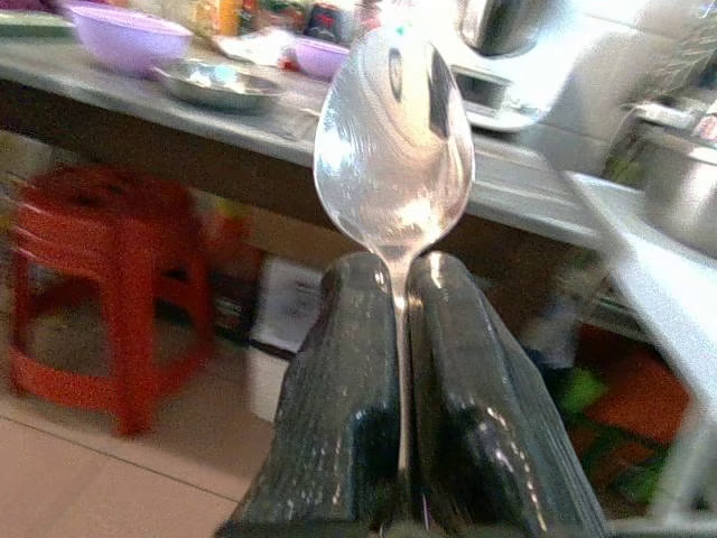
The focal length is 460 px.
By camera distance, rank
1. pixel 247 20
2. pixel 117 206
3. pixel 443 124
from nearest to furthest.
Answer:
pixel 443 124 < pixel 117 206 < pixel 247 20

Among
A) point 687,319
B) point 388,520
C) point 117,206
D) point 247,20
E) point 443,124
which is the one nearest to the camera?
point 388,520

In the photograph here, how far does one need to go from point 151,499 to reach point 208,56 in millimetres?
865

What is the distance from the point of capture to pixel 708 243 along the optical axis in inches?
19.41

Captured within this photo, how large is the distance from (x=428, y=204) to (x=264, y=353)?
0.87m

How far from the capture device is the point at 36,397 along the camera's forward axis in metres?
0.97

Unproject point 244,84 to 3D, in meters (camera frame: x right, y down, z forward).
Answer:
(-0.158, -0.243, 0.624)

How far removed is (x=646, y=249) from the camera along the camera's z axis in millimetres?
468

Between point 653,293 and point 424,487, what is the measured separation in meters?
0.43

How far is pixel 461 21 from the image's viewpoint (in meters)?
0.86

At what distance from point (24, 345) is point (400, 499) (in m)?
1.08

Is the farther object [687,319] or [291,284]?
[291,284]

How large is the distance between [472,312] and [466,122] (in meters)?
0.07

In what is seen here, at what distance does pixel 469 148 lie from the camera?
0.393ft

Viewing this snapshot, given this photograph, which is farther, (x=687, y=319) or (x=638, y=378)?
(x=638, y=378)

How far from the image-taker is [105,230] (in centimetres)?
79.4

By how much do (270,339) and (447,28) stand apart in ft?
2.27

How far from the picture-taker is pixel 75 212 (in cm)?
79.8

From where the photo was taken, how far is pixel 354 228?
11.7 cm

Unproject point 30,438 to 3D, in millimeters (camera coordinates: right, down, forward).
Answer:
(-650, 351, 891)

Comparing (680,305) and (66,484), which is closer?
(680,305)

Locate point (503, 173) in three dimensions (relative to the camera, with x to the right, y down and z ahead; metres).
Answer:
(0.188, -0.115, 0.589)

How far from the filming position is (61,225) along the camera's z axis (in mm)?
794
